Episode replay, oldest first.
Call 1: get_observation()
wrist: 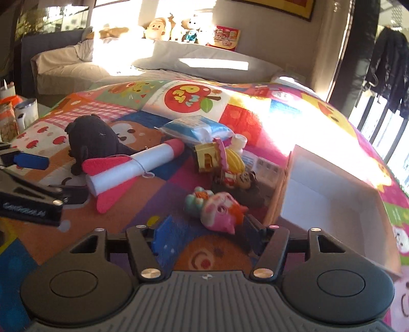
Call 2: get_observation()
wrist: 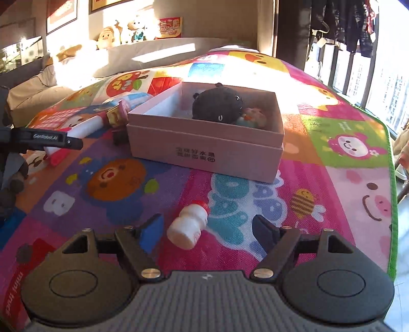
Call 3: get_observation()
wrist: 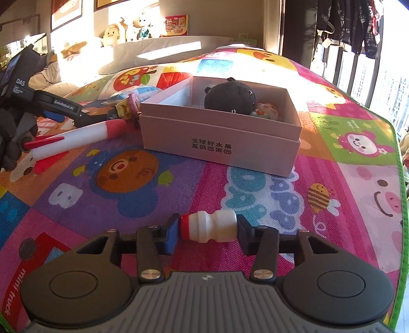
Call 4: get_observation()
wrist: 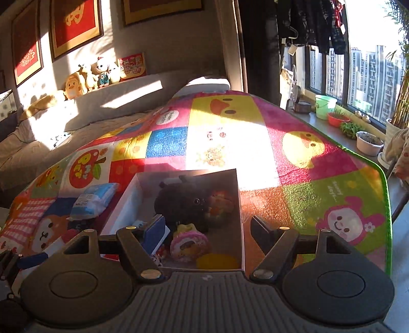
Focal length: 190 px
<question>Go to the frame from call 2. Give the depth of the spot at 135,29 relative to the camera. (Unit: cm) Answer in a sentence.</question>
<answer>That's 132.2cm.</answer>
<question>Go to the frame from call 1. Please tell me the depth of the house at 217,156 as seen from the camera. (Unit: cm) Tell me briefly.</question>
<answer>27.1cm or so.</answer>
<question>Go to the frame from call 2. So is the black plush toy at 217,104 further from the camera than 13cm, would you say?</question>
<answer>Yes.</answer>
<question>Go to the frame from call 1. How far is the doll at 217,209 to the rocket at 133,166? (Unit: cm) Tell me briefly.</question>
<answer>Roughly 12.1cm in a straight line.</answer>
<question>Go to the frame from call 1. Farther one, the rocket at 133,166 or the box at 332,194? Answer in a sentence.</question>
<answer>That's the box.</answer>
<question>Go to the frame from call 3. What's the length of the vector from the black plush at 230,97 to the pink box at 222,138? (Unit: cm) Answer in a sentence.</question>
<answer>The distance is about 11.6cm.</answer>
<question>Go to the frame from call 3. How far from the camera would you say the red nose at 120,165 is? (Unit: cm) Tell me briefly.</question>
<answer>Depth: 23.4cm.</answer>
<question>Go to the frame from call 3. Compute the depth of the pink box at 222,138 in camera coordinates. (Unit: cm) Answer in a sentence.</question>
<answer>It's about 21.6cm away.</answer>
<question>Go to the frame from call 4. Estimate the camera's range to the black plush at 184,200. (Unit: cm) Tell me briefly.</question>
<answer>Roughly 29.0cm from the viewpoint.</answer>
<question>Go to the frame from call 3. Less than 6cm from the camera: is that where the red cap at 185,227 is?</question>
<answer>No.</answer>
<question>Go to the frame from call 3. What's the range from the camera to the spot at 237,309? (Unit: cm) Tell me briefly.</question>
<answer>4.2cm.</answer>
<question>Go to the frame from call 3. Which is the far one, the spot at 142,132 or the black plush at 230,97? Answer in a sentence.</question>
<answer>The black plush at 230,97 is the more distant one.</answer>
